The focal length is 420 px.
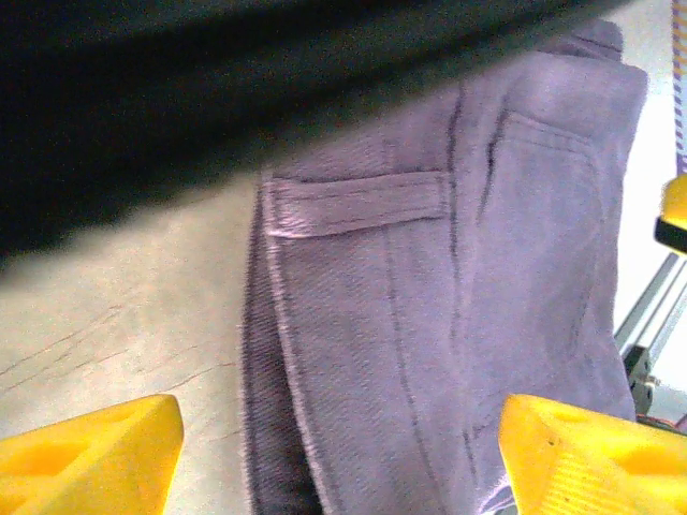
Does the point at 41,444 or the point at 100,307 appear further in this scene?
the point at 100,307

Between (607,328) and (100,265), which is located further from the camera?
(607,328)

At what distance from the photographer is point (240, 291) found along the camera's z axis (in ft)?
0.435

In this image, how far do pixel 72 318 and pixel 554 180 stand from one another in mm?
203

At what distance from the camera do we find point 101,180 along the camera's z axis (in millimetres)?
106

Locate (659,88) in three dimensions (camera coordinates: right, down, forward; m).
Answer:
(0.282, -0.149, 0.365)

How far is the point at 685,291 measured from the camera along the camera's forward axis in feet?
1.564

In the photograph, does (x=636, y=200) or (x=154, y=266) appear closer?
(x=154, y=266)

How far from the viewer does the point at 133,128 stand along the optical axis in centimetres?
10.9

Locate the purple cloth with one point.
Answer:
(429, 322)

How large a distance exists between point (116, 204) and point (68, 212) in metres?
0.011

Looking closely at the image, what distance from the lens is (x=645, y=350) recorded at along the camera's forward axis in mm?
394

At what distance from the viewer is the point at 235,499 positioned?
138mm

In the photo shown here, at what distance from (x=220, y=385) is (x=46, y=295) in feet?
0.180

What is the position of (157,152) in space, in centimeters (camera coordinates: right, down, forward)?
(-4.9, -2.9, 11.3)

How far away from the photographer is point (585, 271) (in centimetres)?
23.5

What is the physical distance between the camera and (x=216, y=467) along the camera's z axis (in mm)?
133

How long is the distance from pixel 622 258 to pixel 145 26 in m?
0.374
